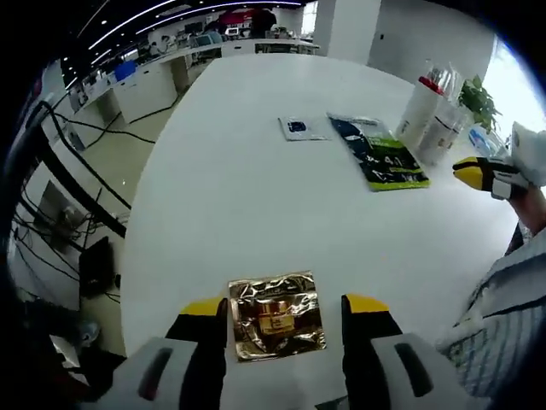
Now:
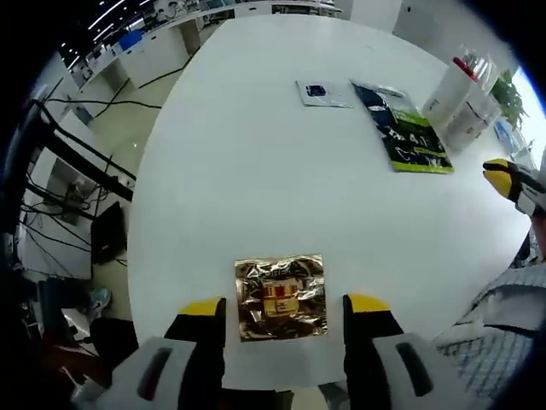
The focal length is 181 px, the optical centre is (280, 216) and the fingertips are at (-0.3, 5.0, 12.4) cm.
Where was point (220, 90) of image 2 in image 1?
[210, 127]
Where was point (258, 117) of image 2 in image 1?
[245, 152]
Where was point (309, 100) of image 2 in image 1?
[291, 135]
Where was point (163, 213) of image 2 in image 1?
[158, 240]
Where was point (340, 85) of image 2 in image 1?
[319, 120]
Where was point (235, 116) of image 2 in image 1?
[224, 151]
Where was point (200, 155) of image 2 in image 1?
[193, 186]
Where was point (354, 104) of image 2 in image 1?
[332, 136]
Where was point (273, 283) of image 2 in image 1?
[267, 301]
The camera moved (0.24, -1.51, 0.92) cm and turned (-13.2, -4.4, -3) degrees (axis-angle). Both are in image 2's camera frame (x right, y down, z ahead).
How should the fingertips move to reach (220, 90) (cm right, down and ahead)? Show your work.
In image 1: (210, 127)
Lens distortion: too large to triangulate
Estimated depth: about 18.2 cm
Right of the camera: about -7.8 cm
Down from the camera: about -16.1 cm
From the fingertips = (right, down, depth) - fingertips = (-7.8, -16.1, 18.2) - (-0.3, 5.0, 12.4) = (-7.5, -21.1, 5.8) cm
Would the fingertips close on that exact spot? no
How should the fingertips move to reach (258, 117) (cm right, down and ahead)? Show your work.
In image 1: (245, 152)
Lens distortion: too large to triangulate
Estimated depth: about 16.3 cm
Right of the camera: about -2.3 cm
Down from the camera: about -10.0 cm
From the fingertips = (right, down, depth) - fingertips = (-2.3, -10.0, 16.3) - (-0.3, 5.0, 12.4) = (-2.0, -15.0, 3.9) cm
Would the fingertips close on that exact spot? no
